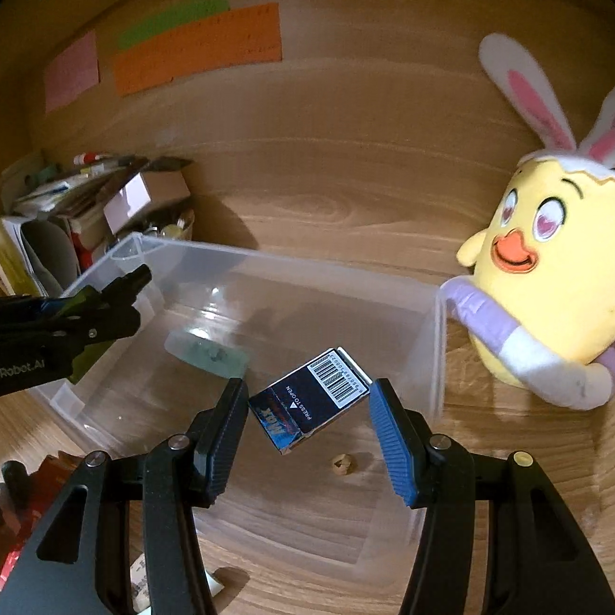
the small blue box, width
28 mm

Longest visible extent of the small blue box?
49 mm

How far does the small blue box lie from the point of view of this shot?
119 mm

